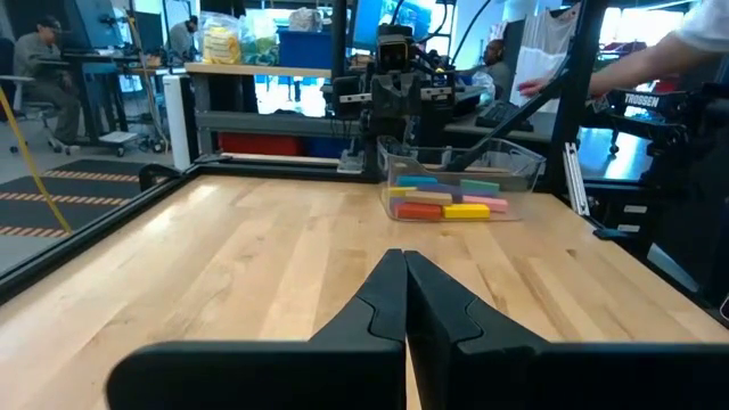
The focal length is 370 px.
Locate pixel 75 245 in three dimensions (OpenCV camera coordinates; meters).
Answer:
(-0.355, 0.045, 0.444)

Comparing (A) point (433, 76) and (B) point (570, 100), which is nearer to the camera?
(A) point (433, 76)

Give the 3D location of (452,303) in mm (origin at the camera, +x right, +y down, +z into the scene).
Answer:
(17, 19, 72)

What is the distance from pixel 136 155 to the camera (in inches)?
144.41

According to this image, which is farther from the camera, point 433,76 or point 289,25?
point 289,25

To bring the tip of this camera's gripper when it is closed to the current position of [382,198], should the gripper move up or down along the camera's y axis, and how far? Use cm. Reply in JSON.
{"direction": "up", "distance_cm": 3.6}

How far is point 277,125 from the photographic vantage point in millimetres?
2641

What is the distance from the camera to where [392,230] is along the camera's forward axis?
54.1 centimetres

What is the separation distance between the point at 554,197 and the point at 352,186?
39.9 cm

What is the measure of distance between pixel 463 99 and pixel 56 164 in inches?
146.68

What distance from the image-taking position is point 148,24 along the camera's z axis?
388.2 centimetres

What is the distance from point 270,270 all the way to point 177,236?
0.519 ft

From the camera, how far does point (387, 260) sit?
0.10 meters

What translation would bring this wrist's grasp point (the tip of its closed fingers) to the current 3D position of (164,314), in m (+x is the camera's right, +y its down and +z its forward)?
(-0.201, 0.081, 0.236)

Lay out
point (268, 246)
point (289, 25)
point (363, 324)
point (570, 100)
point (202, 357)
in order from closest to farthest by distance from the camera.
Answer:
point (202, 357), point (363, 324), point (268, 246), point (570, 100), point (289, 25)

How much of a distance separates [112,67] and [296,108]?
8.061ft

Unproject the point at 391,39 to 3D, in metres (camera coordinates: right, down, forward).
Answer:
(0.036, -0.258, 0.560)

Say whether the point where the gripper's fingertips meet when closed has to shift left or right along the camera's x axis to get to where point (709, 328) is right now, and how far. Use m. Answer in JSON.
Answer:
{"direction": "right", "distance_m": 0.337}

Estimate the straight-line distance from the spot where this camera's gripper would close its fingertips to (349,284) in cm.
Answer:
31.0

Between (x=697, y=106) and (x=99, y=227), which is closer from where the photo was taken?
(x=99, y=227)

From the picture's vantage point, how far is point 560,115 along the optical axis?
70.9 centimetres

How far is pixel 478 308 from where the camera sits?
0.07m

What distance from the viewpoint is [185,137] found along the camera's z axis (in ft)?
7.98

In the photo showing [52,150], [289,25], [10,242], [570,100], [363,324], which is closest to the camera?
[363,324]

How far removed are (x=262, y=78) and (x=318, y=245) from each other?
272.1cm

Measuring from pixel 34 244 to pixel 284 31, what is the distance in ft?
6.49

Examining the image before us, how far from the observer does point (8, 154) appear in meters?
3.48
